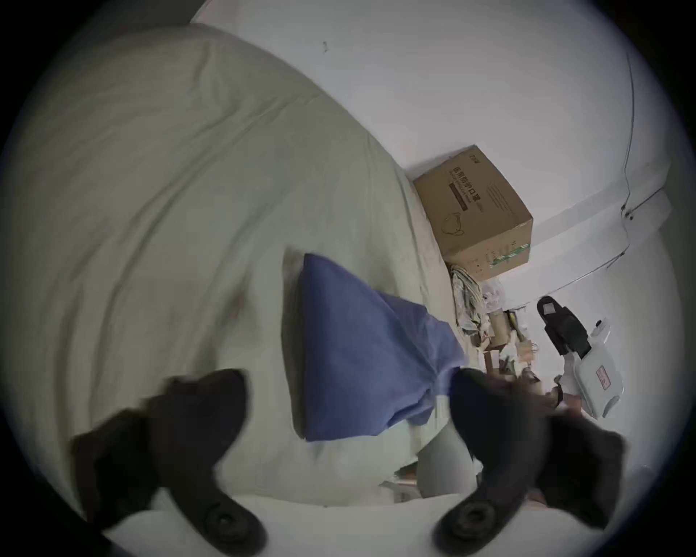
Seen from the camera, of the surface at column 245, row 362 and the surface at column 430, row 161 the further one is the surface at column 430, row 161.
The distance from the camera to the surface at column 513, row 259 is 959 mm.
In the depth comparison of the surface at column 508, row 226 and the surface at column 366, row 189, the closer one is the surface at column 366, row 189.
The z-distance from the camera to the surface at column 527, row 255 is 929 mm.
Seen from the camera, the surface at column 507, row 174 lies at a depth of 1085 mm.
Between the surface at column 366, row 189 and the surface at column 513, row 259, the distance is 1067 mm.
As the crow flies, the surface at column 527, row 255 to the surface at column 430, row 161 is 825 mm.
